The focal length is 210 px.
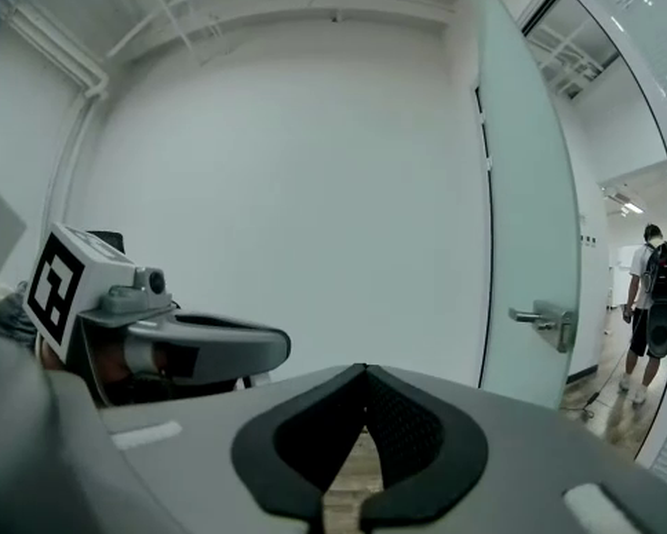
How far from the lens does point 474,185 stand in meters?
1.009

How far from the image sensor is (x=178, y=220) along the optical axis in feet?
4.394

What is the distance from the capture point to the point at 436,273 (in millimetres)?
1129

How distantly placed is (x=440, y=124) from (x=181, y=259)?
2.018 meters

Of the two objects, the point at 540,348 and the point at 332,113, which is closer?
the point at 540,348

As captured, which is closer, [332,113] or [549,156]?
[549,156]

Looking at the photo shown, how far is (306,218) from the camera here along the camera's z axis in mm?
1232

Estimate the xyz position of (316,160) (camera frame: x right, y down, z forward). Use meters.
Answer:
(-0.122, -0.668, 1.236)

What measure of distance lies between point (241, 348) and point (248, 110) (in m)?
1.776

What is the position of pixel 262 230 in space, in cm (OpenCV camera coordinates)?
(-43.7, -22.1, 126.2)

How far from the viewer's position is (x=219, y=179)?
130.8 centimetres

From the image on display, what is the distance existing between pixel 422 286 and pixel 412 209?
469mm

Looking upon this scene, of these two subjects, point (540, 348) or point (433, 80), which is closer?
point (540, 348)

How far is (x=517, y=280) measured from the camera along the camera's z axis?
717mm

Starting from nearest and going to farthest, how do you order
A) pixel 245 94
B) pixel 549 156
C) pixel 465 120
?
pixel 549 156 → pixel 465 120 → pixel 245 94

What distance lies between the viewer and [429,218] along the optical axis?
1.144m

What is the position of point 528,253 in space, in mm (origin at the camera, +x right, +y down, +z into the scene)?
(826, -58, 657)

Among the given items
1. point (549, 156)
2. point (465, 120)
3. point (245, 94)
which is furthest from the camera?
point (245, 94)

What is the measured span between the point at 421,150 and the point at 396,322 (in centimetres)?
111.0

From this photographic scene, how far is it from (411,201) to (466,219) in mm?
357

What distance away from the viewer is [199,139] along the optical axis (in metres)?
1.342

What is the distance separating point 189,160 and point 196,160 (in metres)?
0.071

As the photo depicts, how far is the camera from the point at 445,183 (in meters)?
1.137
